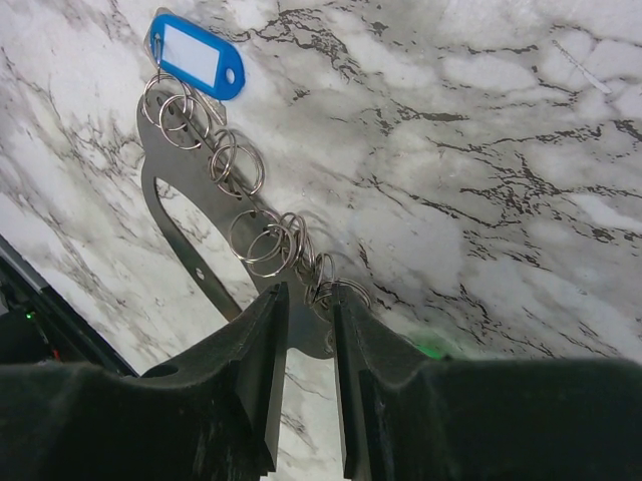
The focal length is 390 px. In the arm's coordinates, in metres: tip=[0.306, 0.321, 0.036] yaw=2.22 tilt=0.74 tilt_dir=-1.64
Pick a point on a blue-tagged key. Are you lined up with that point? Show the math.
Blue-tagged key: at (186, 50)
Spot straight below the gripper: (336, 274)
Gap right in the picture ≈ -0.067 m
Gap up in the picture ≈ 0.087 m
Picture right, in the arm's axes = (cos(yaw), sin(yaw)) = (cos(2.22), sin(2.22)) = (-0.605, 0.797)
Picture up, in the arm's axes = (-sin(yaw), cos(yaw)) = (-0.797, -0.605)
Move = gap right · picture right + gap up · picture up = -0.067 · (-0.605, 0.797) + 0.087 · (-0.797, -0.605) = (-0.029, -0.106) m
Target = tip + move = (0.306, 0.321) + (-0.029, -0.106) = (0.277, 0.215) m
Length of the move = √((-0.029)² + (-0.106)²) = 0.110 m
Lined up (within 0.02 m)? 0.110 ≥ 0.02, so no
